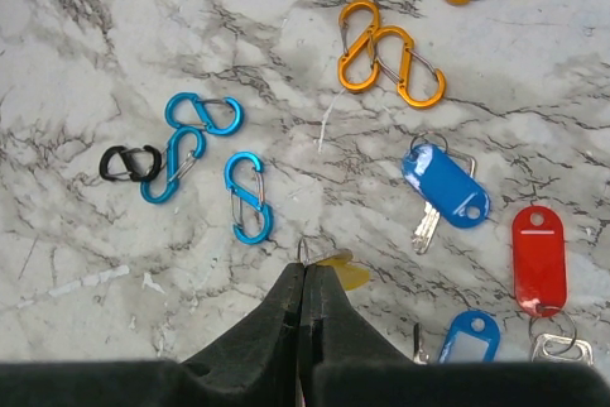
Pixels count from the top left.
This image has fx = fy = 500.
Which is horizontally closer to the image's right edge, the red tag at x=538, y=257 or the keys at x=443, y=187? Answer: the red tag
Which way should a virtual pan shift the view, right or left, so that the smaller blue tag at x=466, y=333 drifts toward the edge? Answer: left
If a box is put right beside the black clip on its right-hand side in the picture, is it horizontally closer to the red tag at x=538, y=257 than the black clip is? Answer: yes
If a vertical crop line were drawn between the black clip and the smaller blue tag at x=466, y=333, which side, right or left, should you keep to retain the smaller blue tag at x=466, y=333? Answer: right
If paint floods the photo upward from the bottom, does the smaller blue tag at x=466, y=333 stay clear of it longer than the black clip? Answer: no
